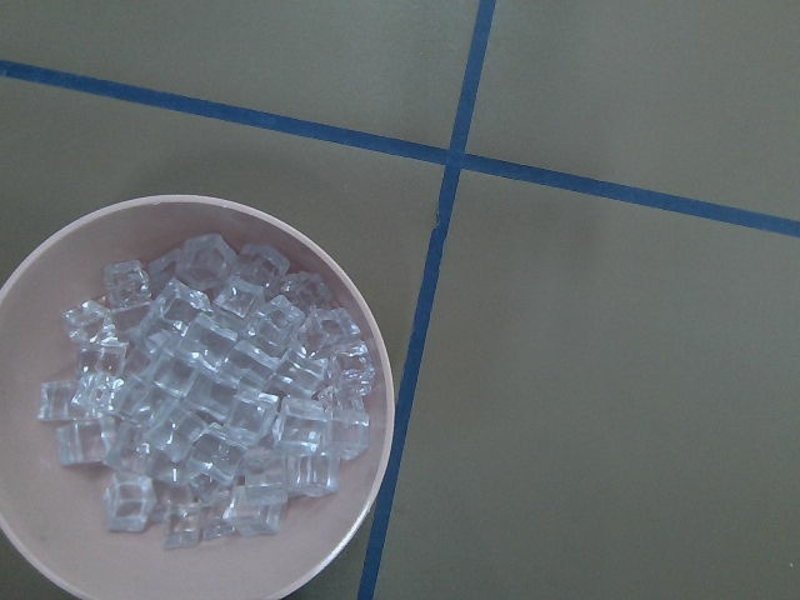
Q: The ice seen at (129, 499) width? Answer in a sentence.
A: My estimate is 27 millimeters.
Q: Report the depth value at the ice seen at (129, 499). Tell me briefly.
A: 317 millimeters, roughly.
